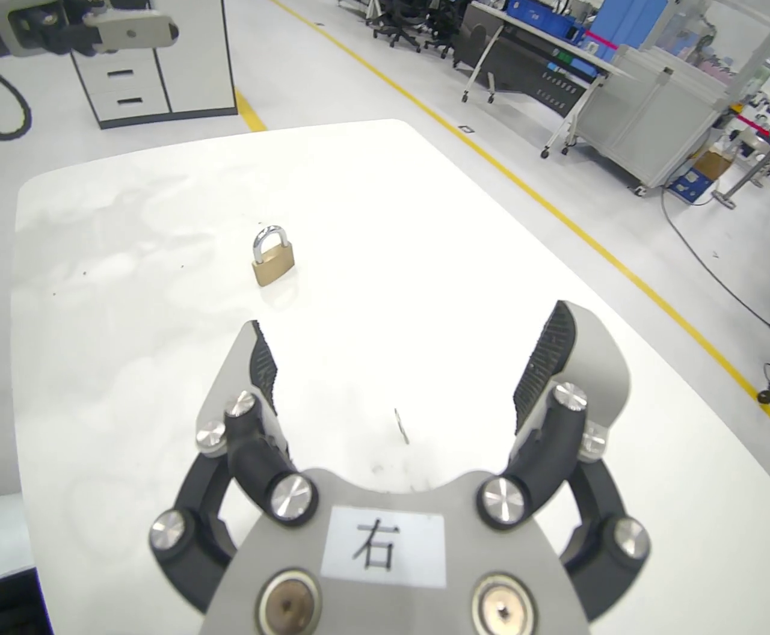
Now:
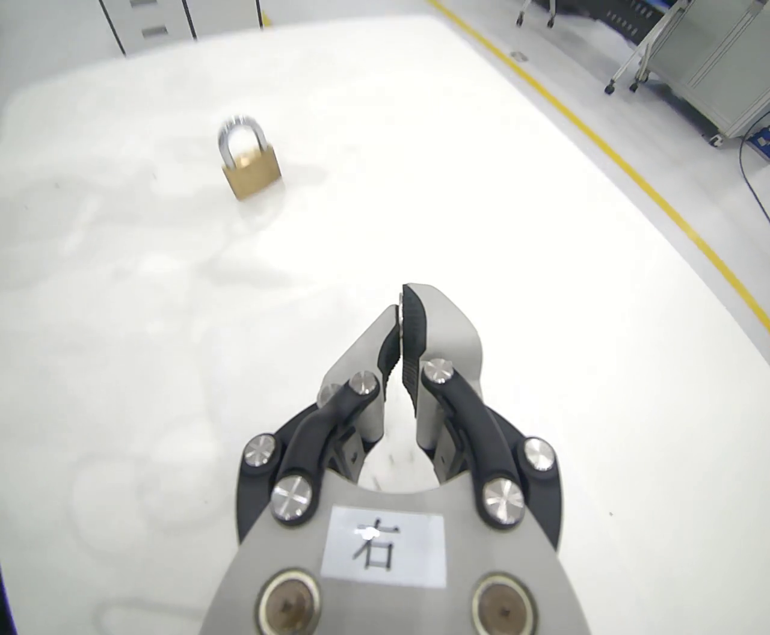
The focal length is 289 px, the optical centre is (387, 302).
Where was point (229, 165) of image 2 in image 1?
[258, 261]
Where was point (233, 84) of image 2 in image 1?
[241, 180]
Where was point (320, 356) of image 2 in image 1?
[345, 417]
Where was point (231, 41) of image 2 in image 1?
[234, 139]
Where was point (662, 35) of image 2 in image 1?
[585, 106]
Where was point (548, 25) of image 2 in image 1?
[489, 101]
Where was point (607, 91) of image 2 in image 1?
[543, 156]
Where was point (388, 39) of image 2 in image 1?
[367, 141]
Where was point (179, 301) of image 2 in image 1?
[217, 377]
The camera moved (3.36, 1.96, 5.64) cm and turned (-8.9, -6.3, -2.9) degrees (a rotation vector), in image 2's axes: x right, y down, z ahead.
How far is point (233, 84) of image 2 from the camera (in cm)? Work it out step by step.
Same point in image 1: (241, 180)
Lens distortion: too large to triangulate
Estimated depth ≈ 32.7 cm
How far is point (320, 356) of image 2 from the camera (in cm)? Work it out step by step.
Same point in image 1: (345, 417)
Lens distortion: small
With the camera's turn undone = (345, 417) rotated by (8.9, 6.3, 2.9) degrees = (374, 365)
Shift in x = 374 − 320 = 54 px
Pixels from centre = 374 − 387 = -13 px
Depth = (focal length × move right − pixels from centre × move ahead) ÷ shift = (289 × 3.36 − (-13) × 5.64) ÷ 54 = (971.04 − (-73.32)) ÷ 54 = 1044.36 ÷ 54 = 19.3 cm
